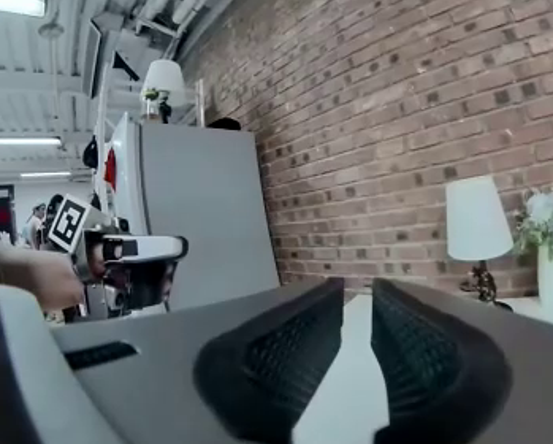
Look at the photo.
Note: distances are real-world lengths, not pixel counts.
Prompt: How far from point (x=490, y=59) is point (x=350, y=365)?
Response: 899 millimeters

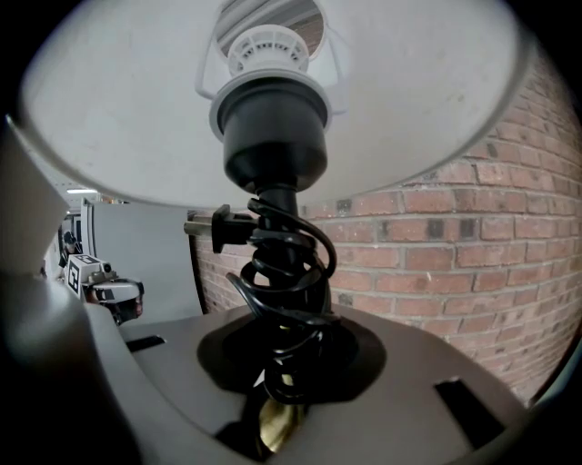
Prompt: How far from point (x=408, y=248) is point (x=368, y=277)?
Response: 109 millimeters

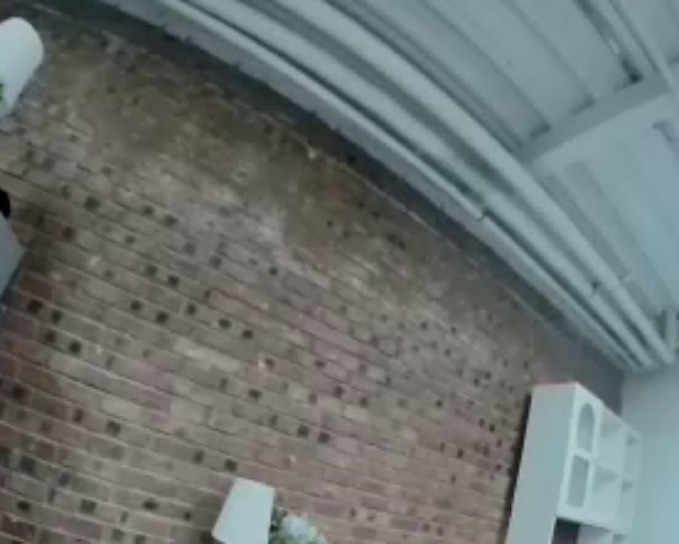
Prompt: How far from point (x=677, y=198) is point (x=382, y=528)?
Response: 2160 millimeters

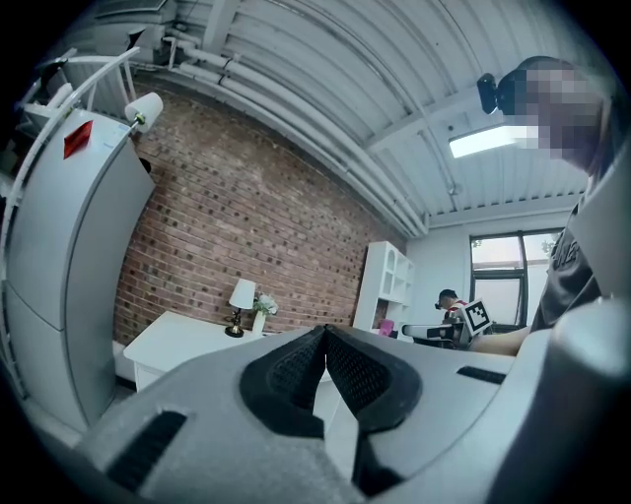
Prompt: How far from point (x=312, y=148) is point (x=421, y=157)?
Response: 1306 millimeters

